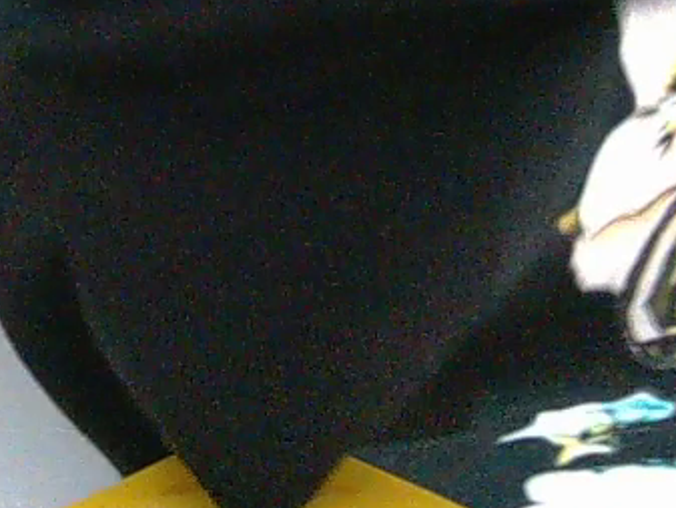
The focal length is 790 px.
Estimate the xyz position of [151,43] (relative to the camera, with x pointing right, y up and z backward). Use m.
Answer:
(-0.037, 0.041, -0.149)

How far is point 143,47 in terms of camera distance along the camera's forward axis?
0.149m

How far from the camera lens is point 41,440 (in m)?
0.175

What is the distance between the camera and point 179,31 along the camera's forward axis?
0.150 m

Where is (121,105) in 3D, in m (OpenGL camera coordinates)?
(-0.042, 0.029, -0.148)

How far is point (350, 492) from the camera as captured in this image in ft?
0.261

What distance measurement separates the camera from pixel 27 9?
0.483ft

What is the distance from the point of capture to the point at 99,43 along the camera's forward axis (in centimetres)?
14.8

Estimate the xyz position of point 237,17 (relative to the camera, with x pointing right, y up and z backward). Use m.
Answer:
(-0.020, 0.047, -0.152)

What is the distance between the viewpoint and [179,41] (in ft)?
0.493

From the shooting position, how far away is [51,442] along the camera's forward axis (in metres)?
0.176

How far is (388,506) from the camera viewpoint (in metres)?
0.077
